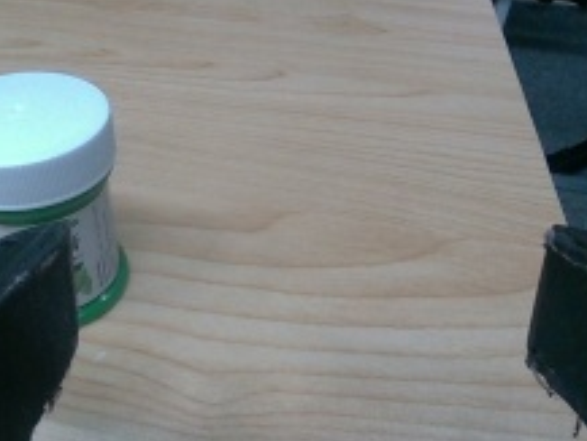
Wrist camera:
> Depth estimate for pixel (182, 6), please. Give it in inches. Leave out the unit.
13
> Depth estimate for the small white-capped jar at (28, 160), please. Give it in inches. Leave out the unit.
5
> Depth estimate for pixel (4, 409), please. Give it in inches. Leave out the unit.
3
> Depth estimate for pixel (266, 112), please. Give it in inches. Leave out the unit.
10
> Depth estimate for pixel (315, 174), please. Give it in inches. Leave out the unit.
8
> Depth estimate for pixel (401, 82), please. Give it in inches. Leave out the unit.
11
